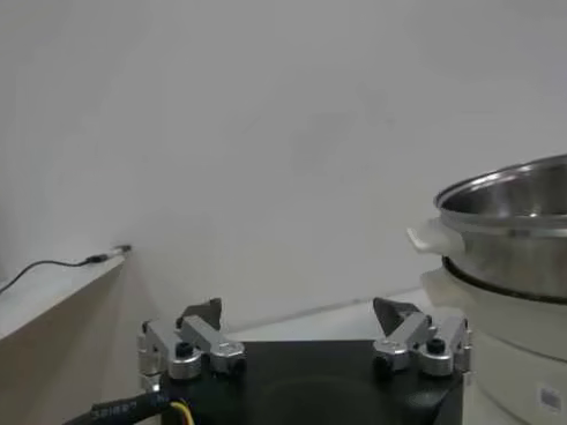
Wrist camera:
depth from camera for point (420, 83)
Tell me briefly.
Point (420, 83) is at a depth of 27.4 inches.

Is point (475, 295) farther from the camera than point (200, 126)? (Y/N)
N

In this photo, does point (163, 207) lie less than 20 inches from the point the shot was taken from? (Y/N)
N

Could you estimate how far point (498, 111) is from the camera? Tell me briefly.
Relative to the camera, point (498, 111) sits at a depth of 27.4 inches.

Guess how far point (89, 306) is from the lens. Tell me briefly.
Point (89, 306) is at a depth of 31.1 inches.

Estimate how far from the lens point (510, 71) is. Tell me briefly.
Point (510, 71) lies at roughly 26.8 inches from the camera.

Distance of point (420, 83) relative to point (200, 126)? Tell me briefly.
Between point (200, 126) and point (420, 83), the distance is 16.3 inches.

